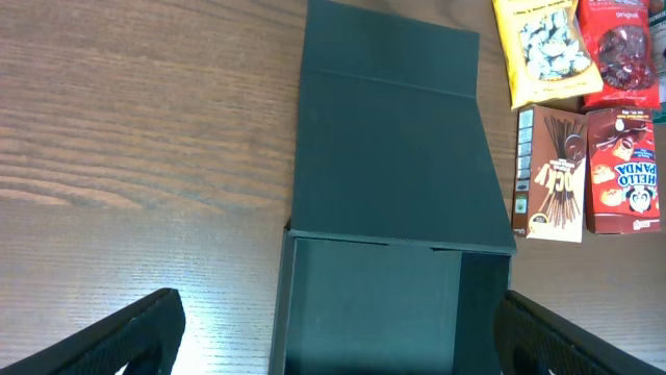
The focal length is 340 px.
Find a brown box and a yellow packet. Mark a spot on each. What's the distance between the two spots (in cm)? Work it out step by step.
Brown box: pixel (548, 192), depth ~ 37.1 cm
Yellow packet: pixel (552, 67), depth ~ 38.2 cm
Difference in the image plane ~ 14.3 cm
Depth difference = 38.2 - 37.1 = 1.1 cm
Straight-line distance = sqrt(difference in the image plane**2 + depth difference**2) = sqrt(14.3**2 + 1.1**2) = 14.3 cm
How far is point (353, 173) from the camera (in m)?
0.295
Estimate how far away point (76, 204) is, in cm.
30.0
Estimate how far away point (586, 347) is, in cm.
6.2
